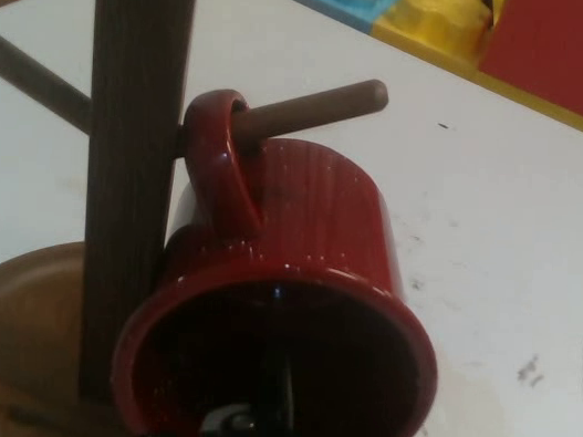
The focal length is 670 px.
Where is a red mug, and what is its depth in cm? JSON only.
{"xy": [283, 263], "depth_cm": 18.4}
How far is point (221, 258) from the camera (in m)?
0.19
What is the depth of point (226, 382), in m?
0.25
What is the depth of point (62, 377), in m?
0.27
